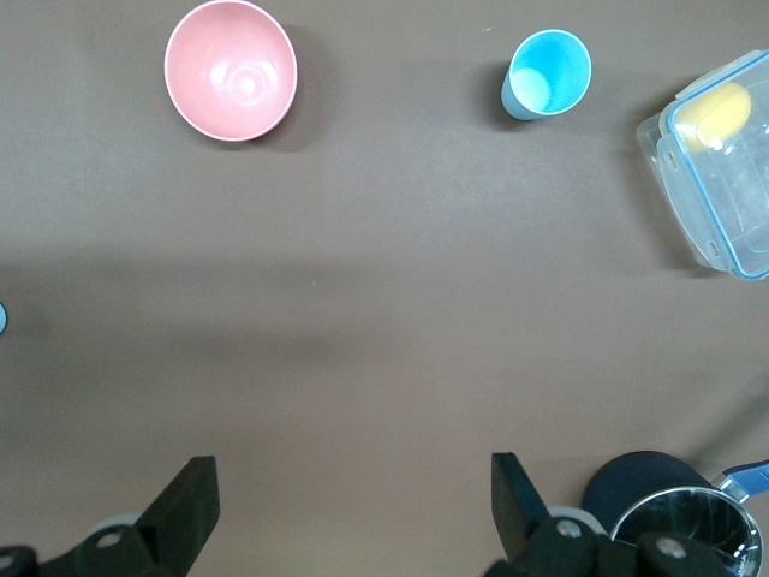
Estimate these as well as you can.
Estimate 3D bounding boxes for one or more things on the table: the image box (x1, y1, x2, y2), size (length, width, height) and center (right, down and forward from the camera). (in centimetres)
- light blue object: [501, 29, 591, 120], [7.7, 7.2, 7.2], [15.6, -21.2, 47.2] cm

